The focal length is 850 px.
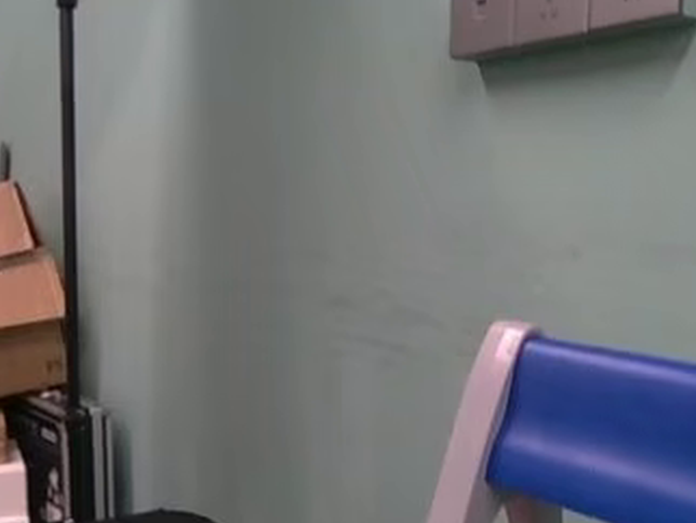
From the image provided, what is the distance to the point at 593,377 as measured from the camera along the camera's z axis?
0.35 m

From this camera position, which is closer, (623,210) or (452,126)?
(623,210)

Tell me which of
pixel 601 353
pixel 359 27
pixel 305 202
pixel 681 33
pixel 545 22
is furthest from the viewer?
pixel 305 202

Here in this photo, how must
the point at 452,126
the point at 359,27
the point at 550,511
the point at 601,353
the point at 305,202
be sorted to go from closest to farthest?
the point at 601,353, the point at 550,511, the point at 452,126, the point at 359,27, the point at 305,202

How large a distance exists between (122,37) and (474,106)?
36.89 inches

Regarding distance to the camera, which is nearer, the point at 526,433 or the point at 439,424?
the point at 526,433

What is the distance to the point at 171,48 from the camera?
1479mm

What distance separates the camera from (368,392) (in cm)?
108.4

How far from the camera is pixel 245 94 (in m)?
1.30

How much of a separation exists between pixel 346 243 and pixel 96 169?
0.85m

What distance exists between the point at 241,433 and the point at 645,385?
3.515 ft

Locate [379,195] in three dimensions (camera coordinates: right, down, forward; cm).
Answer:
(3.8, -7.8, 105.9)

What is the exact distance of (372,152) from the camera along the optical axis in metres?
1.06

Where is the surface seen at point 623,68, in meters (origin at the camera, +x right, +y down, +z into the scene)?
(0.245, -0.170, 0.787)

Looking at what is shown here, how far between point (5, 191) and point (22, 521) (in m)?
0.69

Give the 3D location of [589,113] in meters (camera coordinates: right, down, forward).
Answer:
(0.223, -0.136, 0.816)

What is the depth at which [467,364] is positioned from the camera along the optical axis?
37.05 inches

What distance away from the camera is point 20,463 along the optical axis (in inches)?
65.52

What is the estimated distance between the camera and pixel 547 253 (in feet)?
2.81

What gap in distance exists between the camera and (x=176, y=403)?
5.000 ft

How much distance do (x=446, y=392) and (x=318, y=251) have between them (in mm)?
294

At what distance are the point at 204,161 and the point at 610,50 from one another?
769 mm

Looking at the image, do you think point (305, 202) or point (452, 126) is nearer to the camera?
point (452, 126)
